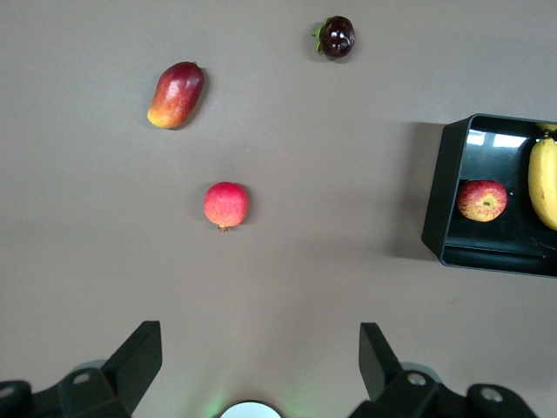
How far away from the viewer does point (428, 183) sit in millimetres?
621

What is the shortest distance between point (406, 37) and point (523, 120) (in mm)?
231

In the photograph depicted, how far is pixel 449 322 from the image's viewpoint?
2.204ft

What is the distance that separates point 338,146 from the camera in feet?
2.00

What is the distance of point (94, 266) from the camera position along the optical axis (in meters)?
0.66

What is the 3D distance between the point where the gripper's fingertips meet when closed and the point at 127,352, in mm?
63

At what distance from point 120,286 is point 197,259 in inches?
6.56

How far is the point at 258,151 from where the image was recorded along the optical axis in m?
0.61

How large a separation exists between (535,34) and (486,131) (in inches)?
6.75

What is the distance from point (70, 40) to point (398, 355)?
2.794 ft

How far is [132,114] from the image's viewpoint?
1.972ft

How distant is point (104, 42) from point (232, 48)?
22.3cm

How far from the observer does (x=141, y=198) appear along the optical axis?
63.1 cm

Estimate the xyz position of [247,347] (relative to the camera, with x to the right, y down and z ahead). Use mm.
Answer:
(-69, 275, 690)

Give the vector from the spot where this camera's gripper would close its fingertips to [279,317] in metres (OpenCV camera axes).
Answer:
(0.007, 0.147, 0.511)

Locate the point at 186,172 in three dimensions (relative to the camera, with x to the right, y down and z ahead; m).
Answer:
(-0.174, -0.073, 0.621)

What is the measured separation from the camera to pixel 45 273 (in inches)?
25.97

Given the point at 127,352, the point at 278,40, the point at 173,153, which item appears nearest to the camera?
the point at 127,352

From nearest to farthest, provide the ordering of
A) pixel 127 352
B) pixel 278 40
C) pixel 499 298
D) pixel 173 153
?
pixel 127 352 < pixel 278 40 < pixel 173 153 < pixel 499 298

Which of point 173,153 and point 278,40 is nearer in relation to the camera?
point 278,40

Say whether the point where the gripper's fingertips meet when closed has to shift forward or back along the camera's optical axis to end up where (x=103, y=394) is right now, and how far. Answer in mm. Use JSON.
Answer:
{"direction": "back", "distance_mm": 69}

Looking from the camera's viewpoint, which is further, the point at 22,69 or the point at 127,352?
the point at 22,69

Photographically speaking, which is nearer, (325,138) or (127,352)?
(127,352)

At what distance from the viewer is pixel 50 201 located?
2.072ft

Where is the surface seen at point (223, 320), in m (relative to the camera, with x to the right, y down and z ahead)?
(-0.117, 0.218, 0.679)

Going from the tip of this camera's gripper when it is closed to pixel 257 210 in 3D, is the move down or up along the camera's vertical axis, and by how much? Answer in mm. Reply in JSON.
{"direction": "up", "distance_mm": 67}

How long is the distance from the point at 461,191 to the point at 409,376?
55.4 cm
